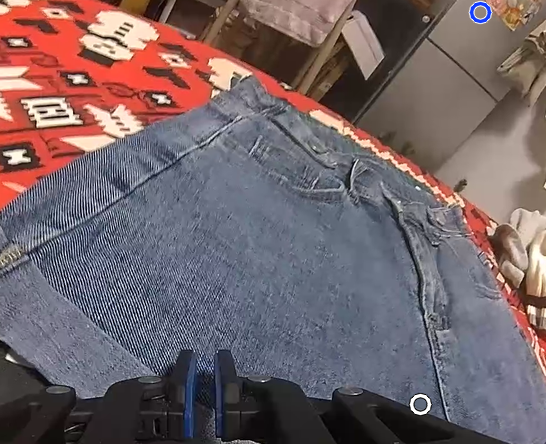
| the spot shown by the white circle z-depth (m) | 0.2 |
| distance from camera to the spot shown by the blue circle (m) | 1.4 |
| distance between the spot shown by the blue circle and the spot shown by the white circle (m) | 1.7 |
